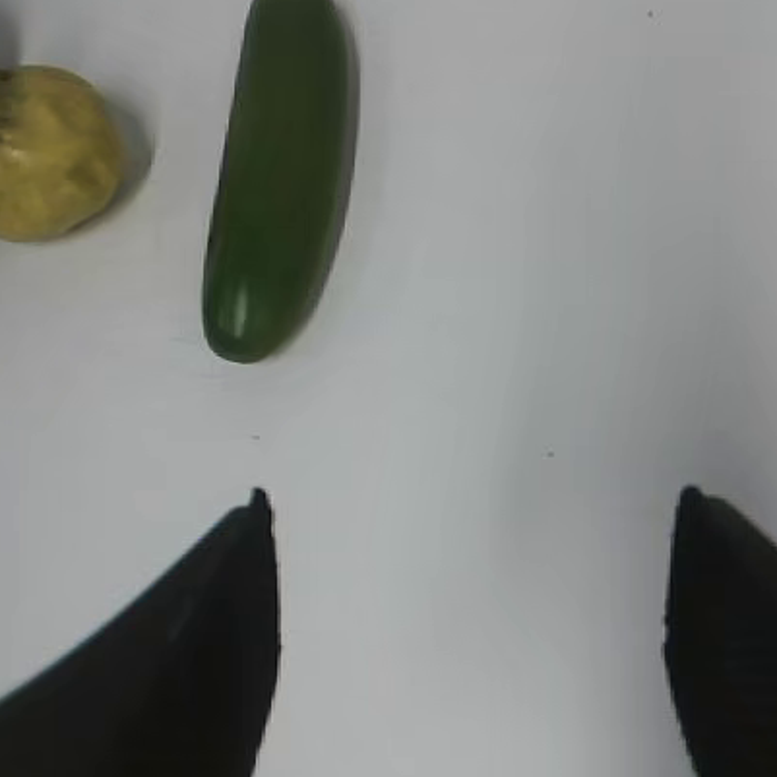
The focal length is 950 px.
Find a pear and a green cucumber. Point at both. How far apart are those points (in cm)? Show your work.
Pear: at (22, 144), depth ≈ 36.3 cm
Green cucumber: at (279, 198), depth ≈ 37.2 cm
Difference across the image ≈ 9.7 cm
Depth difference = 37.2 - 36.3 = 0.9 cm
Total distance = √(difference across the image² + depth difference²) = √(9.7² + 0.9²) = 9.7 cm
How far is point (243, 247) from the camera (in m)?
0.365
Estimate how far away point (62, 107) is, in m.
0.373
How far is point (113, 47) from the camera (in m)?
0.441
